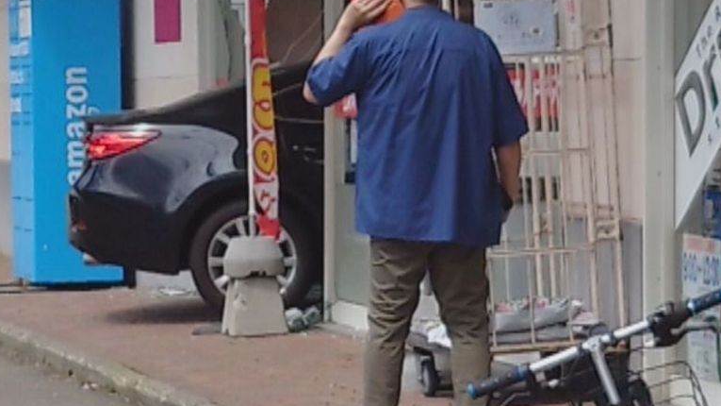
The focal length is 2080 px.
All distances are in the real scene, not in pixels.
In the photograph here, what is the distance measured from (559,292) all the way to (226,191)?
365 centimetres

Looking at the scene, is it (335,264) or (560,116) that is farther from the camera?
(335,264)

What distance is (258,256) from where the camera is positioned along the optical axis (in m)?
12.1

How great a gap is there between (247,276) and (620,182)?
10.0 feet

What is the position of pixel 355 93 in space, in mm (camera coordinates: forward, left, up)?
(8069, 18, 421)

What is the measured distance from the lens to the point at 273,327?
12282 millimetres

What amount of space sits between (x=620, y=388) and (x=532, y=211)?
5.70 m

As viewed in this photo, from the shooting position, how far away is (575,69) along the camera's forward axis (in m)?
9.80

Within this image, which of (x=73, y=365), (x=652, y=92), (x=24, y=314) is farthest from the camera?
(x=24, y=314)

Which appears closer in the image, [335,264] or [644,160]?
[644,160]

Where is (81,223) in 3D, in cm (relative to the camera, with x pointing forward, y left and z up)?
(1308, 176, -13)

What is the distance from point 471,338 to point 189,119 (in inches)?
211

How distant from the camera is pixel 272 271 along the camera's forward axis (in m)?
12.1

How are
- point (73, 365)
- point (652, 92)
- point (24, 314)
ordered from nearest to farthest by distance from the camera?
point (652, 92), point (73, 365), point (24, 314)

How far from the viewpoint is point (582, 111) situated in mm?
9779

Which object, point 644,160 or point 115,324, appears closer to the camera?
point 644,160

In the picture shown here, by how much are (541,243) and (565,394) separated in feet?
18.5

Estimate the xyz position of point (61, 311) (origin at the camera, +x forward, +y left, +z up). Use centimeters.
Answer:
(1409, 203, -73)

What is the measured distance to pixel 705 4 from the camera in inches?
369

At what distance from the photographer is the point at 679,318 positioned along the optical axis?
4303 mm

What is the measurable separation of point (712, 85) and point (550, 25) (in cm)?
85

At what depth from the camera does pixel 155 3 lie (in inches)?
596

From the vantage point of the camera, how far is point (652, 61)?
947 centimetres
